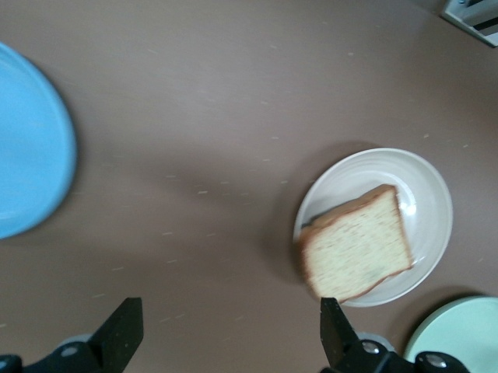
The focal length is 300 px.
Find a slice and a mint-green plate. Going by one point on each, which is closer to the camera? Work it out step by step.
Slice: at (355, 246), depth ≈ 35.0 cm
Mint-green plate: at (461, 329), depth ≈ 43.6 cm
Comparison: 35.0 < 43.6
Answer: slice
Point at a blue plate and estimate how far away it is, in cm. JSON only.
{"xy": [36, 134], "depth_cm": 30.0}
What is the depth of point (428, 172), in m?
0.36
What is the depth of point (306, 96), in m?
0.34
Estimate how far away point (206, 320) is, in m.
0.39
